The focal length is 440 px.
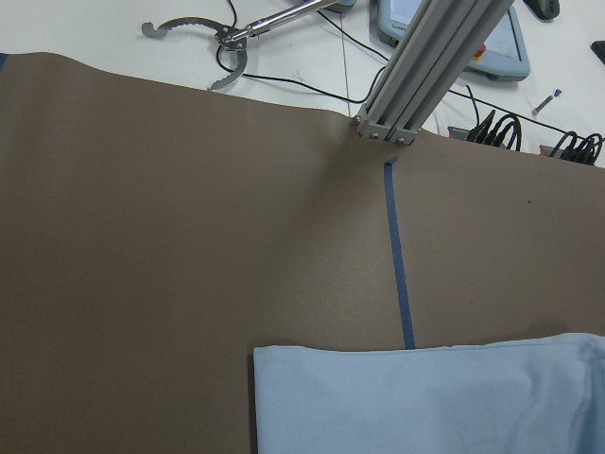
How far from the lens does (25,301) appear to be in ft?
1.069

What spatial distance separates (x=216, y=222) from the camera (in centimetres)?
40.0

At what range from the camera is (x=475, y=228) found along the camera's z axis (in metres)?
0.481

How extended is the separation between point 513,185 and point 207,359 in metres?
0.409

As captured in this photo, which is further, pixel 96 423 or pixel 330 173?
pixel 330 173

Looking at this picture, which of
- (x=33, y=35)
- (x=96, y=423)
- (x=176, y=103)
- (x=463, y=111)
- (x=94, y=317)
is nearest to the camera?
(x=96, y=423)

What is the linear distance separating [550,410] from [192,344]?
0.318 m

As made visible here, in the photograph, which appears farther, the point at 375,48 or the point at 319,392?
the point at 375,48

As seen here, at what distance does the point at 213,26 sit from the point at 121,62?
0.494ft

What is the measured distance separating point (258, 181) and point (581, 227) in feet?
1.288

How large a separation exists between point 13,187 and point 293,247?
0.792ft

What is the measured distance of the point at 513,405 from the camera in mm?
385

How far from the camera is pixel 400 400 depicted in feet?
1.189

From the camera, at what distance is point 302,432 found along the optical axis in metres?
0.330

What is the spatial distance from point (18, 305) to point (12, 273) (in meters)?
0.026

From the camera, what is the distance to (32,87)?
414 millimetres

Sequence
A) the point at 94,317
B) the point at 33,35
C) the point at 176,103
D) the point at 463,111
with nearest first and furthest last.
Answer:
1. the point at 94,317
2. the point at 176,103
3. the point at 33,35
4. the point at 463,111

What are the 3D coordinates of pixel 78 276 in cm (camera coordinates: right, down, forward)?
(-17.6, 3.7, 34.5)

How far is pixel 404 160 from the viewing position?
1.640 feet

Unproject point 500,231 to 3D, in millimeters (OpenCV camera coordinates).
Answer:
(220, 2, 489)

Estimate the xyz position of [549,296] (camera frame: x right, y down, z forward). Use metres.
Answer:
(0.260, 0.071, 0.463)

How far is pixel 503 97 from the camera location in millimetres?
789

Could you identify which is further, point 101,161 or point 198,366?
point 101,161
